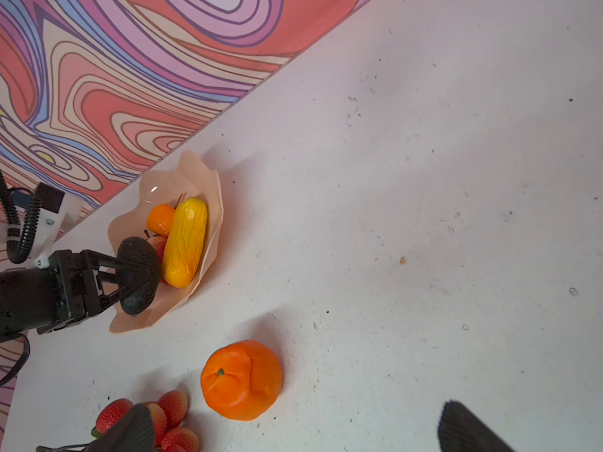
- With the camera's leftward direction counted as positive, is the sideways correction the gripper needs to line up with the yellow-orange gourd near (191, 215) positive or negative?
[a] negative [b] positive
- [b] positive
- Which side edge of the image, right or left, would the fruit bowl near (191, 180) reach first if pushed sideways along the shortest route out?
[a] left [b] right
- [a] left
